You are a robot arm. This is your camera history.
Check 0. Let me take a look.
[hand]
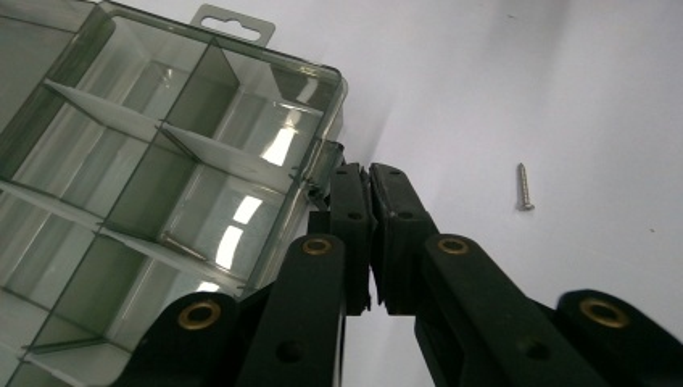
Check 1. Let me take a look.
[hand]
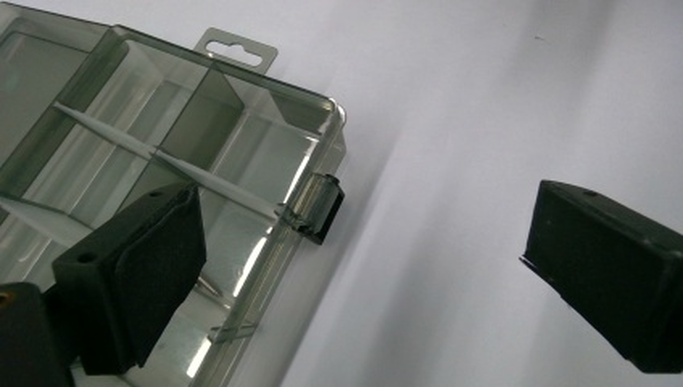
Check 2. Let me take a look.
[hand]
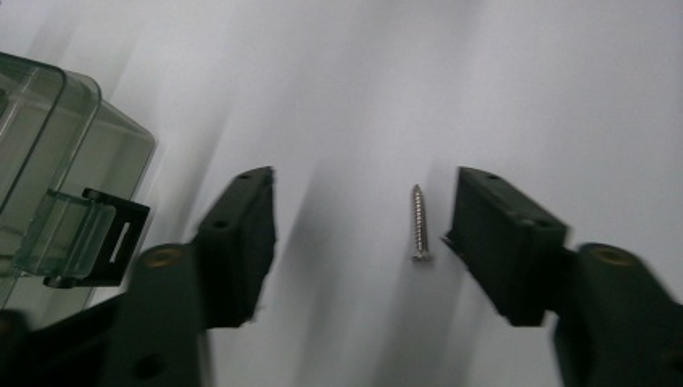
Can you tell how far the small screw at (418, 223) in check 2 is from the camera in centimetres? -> 11.4 centimeters
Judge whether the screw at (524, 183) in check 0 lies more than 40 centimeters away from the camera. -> nope
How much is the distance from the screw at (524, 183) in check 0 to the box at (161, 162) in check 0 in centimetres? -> 17.2 centimeters
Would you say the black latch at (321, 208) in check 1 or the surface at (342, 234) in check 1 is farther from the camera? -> the surface at (342, 234) in check 1
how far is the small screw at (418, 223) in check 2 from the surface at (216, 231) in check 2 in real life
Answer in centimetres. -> 6.8 centimeters
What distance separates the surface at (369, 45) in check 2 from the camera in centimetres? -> 13.0 centimeters
